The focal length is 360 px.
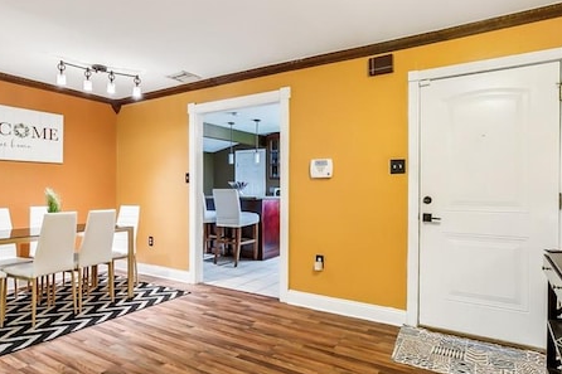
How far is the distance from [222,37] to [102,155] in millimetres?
2942

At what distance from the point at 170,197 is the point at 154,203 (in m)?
0.33

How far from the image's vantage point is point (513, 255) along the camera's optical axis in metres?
2.73

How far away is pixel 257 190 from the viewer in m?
9.28

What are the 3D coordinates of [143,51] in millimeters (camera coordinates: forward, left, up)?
(3377, 1289, 1261)

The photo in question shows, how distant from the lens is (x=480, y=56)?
2894mm

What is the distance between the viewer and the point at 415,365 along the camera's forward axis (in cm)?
243

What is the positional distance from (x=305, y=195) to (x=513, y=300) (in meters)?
1.91

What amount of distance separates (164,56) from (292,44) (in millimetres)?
1256

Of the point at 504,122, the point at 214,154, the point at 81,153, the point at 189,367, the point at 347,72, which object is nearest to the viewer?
the point at 189,367

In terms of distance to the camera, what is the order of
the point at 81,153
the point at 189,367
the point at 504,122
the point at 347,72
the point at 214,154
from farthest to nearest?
the point at 214,154
the point at 81,153
the point at 347,72
the point at 504,122
the point at 189,367

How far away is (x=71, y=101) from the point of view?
15.4ft

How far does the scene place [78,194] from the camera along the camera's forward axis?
188 inches

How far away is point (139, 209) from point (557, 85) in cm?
438

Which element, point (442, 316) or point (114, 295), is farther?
point (114, 295)

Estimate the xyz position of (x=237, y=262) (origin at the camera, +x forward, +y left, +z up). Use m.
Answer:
(5.53, 0.68, -1.17)

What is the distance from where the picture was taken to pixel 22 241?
3009mm

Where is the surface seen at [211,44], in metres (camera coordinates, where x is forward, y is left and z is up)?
(3.27, 0.63, 1.27)

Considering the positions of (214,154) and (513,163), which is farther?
(214,154)

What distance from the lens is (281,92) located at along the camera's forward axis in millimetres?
3824

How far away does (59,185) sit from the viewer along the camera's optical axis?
14.9ft

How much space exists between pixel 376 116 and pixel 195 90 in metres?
2.30

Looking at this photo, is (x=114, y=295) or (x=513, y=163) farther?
(x=114, y=295)
